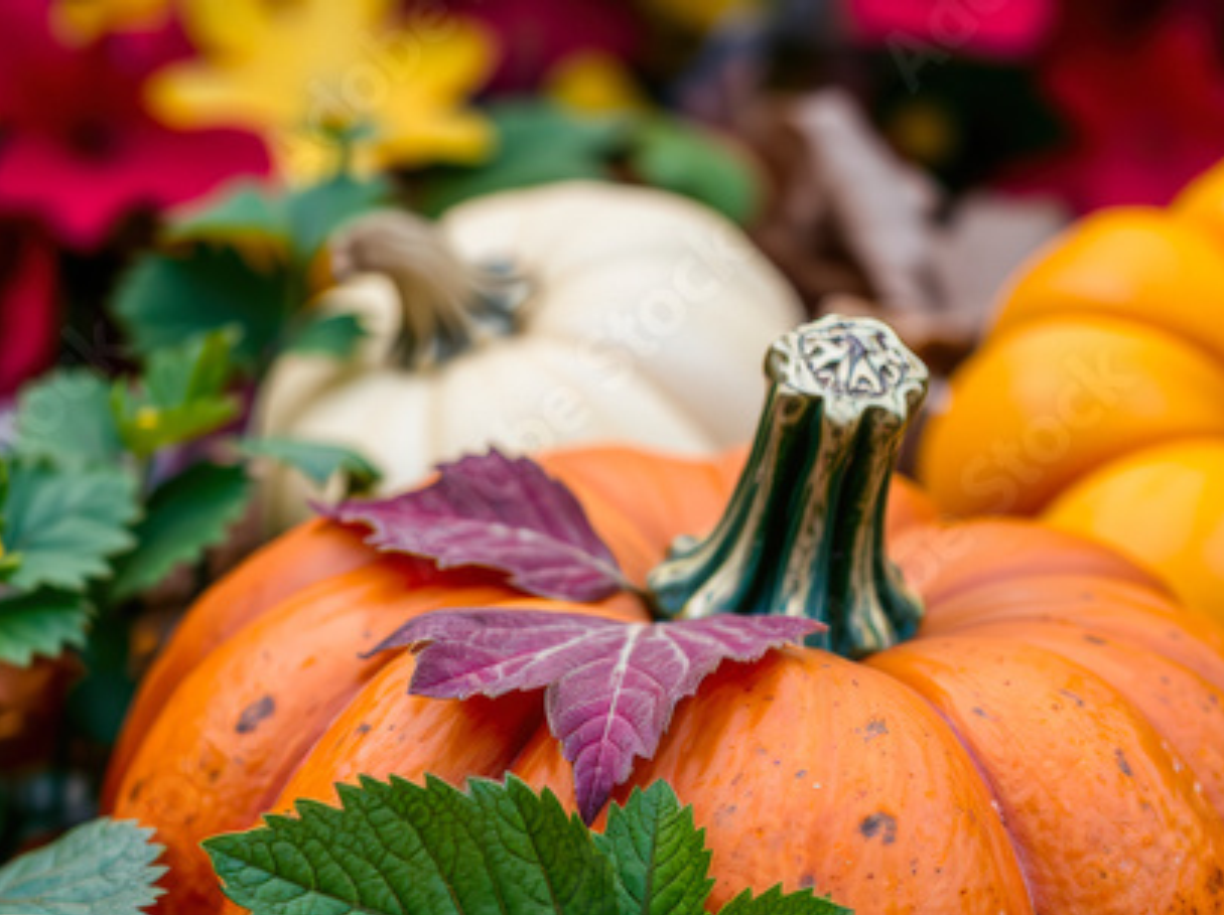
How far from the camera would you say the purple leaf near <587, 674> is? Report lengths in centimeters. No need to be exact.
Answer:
Its depth is about 34 centimetres.
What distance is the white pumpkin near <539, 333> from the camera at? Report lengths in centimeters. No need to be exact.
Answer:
About 55 centimetres.
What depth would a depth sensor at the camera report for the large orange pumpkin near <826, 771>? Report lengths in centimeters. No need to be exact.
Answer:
Close to 35 centimetres.
